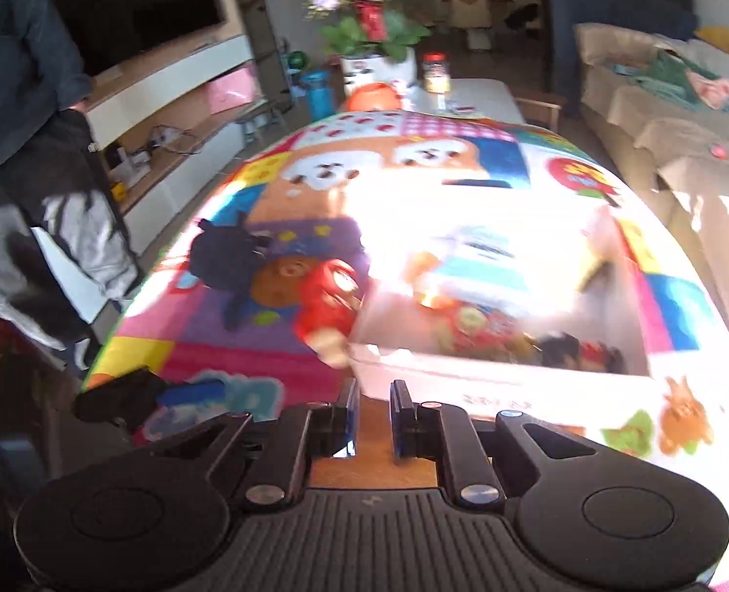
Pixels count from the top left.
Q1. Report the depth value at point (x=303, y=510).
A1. 52 millimetres

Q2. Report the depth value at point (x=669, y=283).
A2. 273 millimetres

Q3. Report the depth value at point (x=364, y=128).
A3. 588 millimetres

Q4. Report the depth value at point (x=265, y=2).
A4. 2062 millimetres

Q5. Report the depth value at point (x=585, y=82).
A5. 1403 millimetres

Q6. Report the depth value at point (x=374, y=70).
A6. 1032 millimetres

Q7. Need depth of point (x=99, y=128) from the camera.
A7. 1191 millimetres

